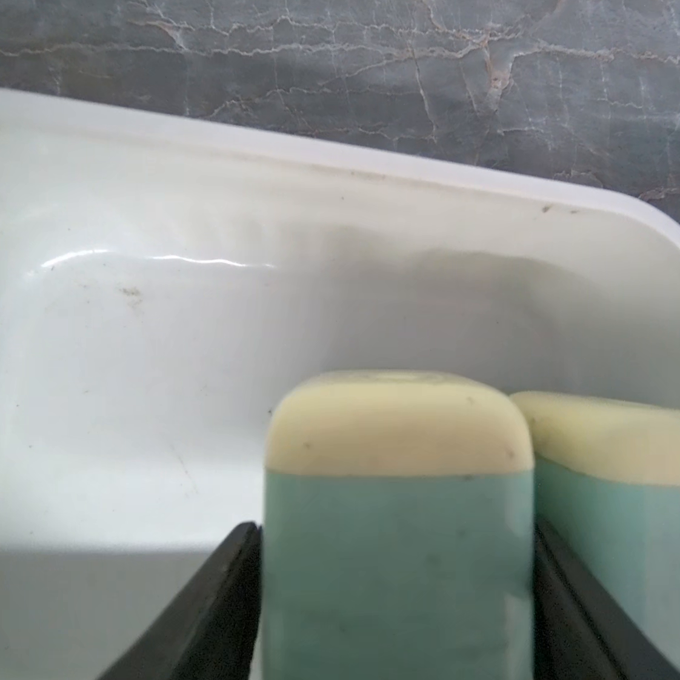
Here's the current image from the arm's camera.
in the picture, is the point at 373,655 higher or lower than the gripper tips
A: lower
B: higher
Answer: A
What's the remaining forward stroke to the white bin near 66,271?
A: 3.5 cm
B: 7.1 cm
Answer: B
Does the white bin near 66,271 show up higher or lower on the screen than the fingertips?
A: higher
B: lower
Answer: A
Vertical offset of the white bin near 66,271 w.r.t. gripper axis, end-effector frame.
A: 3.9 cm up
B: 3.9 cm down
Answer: A
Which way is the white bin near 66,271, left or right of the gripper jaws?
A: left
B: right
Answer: A
